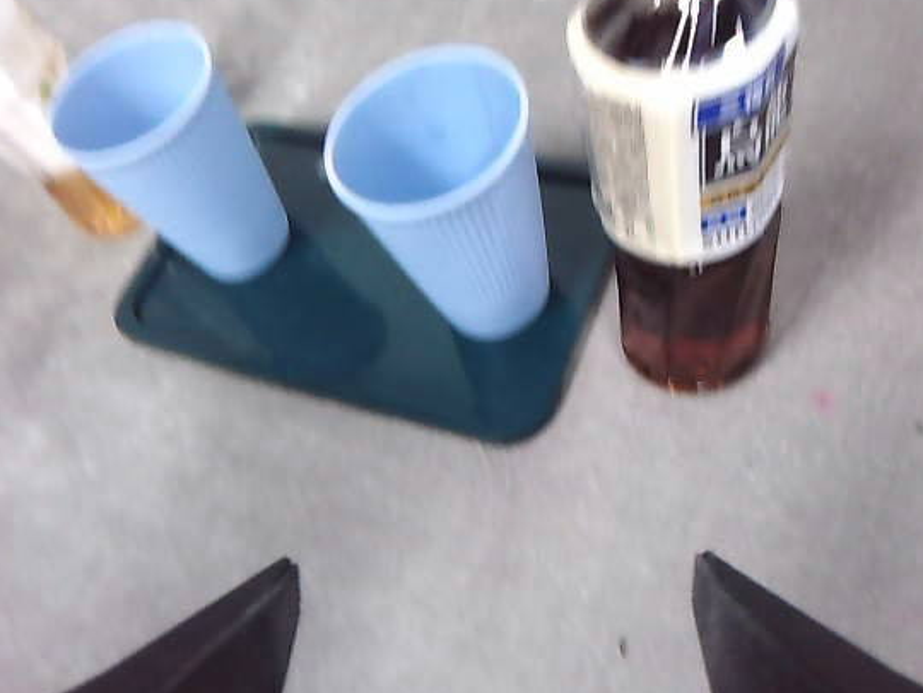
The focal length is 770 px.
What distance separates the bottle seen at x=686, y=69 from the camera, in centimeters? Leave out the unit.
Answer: 20.7
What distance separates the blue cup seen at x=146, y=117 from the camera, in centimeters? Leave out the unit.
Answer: 38.8
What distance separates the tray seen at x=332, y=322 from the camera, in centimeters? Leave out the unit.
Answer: 40.4
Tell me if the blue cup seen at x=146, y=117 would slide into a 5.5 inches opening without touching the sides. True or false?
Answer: True
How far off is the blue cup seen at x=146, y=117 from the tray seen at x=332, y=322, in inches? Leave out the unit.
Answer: 5.4
